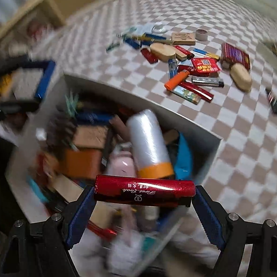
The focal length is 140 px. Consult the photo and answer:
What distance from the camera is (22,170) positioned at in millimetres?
249

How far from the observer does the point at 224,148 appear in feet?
0.788

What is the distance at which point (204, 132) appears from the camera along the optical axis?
152 mm

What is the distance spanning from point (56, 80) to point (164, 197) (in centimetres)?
28.5

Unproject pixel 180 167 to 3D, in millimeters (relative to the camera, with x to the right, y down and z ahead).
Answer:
(52, 35, 169)

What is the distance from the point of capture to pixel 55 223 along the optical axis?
0.062 m

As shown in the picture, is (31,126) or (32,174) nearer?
(31,126)

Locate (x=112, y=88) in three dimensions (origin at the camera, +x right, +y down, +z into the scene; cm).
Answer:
(-3.8, -7.4, 20.3)

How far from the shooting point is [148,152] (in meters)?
0.161

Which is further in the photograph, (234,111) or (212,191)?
(234,111)

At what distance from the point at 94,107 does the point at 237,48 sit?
39.8cm

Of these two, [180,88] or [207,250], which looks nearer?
[207,250]

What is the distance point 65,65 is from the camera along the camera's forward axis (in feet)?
1.384

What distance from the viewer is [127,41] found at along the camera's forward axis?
41.8 cm

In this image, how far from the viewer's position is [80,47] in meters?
0.451

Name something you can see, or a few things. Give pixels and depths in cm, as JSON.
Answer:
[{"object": "red lighter", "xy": [144, 193], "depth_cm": 10.2}, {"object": "container", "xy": [213, 138], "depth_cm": 14.8}, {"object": "roll", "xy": [149, 142], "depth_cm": 16.4}]

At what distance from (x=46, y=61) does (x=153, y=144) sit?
188mm

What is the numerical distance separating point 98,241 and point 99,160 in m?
0.130
